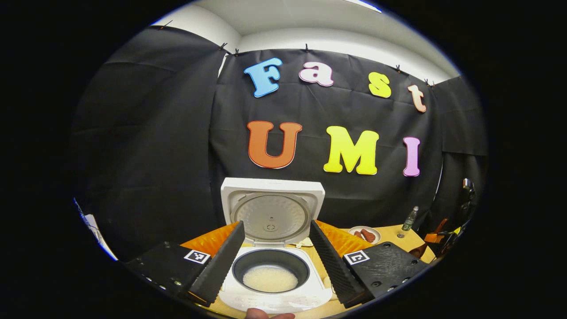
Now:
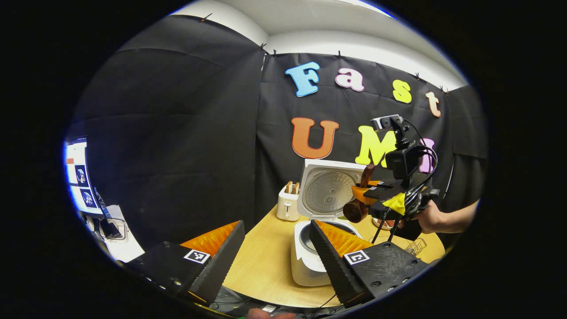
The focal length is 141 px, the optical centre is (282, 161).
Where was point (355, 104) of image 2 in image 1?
[322, 101]
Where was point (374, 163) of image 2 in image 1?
[348, 170]
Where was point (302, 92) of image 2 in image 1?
[260, 92]
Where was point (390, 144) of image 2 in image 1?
[366, 146]
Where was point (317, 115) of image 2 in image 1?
[277, 117]
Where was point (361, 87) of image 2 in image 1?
[330, 82]
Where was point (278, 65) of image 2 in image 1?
[238, 64]
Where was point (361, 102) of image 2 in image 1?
[329, 98]
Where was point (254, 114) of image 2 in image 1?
[208, 119]
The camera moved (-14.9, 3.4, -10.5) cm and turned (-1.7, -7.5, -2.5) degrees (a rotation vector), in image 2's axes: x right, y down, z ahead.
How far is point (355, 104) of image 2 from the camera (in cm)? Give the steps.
In image 1: (322, 101)
Lens distortion: too large to triangulate
Depth ≈ 79.4 cm
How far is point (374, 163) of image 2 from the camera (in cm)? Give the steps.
In image 1: (348, 170)
Lens distortion: too large to triangulate
Depth ≈ 79.5 cm
